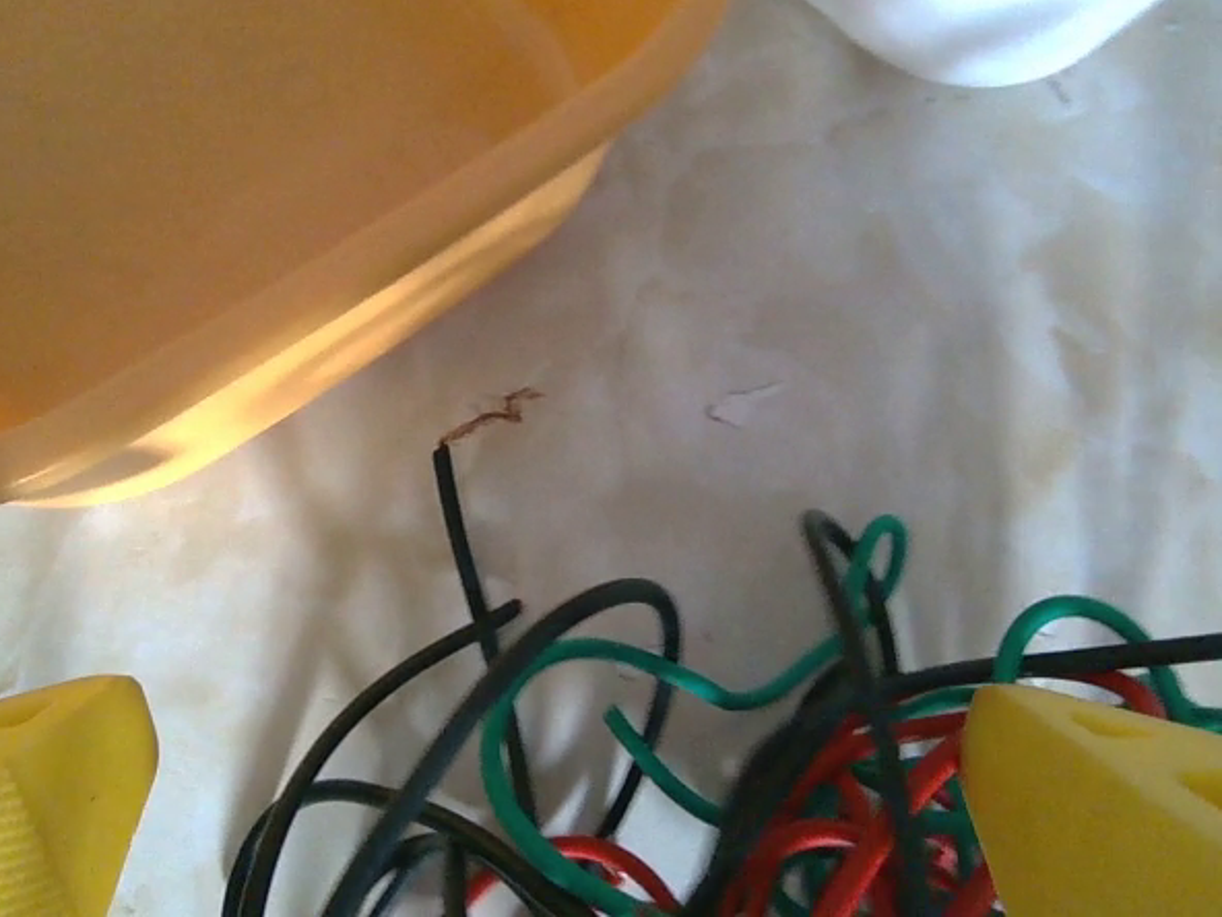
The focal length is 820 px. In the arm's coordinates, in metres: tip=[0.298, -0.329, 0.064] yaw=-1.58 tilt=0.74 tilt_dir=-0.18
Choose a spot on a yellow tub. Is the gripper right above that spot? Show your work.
Yellow tub: at (215, 157)
Where the gripper would land: (512, 703)
Error right in the image ≈ -0.059 m
Error up in the image ≈ 0.098 m
Image right, in the arm's axes = (cos(yaw), sin(yaw)) = (cos(-1.58), sin(-1.58)) = (-0.009, -1.000)
Image up, in the arm's axes = (-sin(yaw), cos(yaw)) = (1.000, -0.009)
Move = error right × image right + error up × image up = -0.059 × (-0.009, -1.000) + 0.098 × (1.000, -0.009) = (0.099, 0.058) m
Target = tip + move = (0.298, -0.329) + (0.099, 0.058) = (0.397, -0.271) m
Length of the move = √(0.099² + 0.058²) = 0.115 m
Lined up (within 0.02 m)? 0.115 ≥ 0.02, so no
